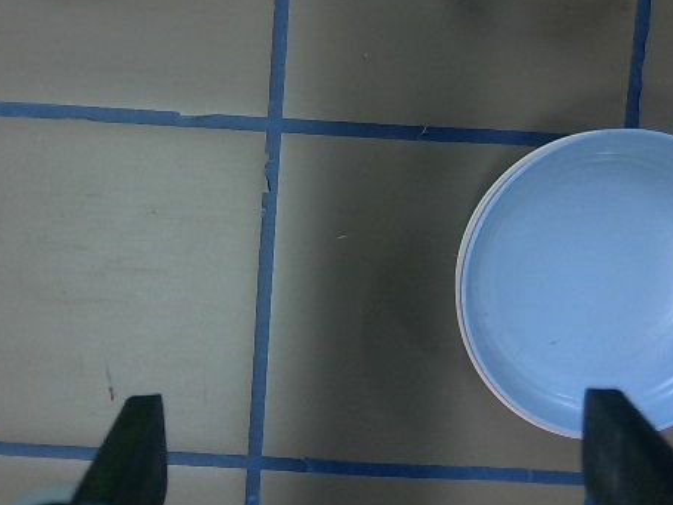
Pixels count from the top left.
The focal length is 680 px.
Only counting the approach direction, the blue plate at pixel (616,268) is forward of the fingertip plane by 12.0in.
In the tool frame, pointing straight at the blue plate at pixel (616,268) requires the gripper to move down.
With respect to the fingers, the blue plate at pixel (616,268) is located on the right.
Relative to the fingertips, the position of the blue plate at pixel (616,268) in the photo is higher.
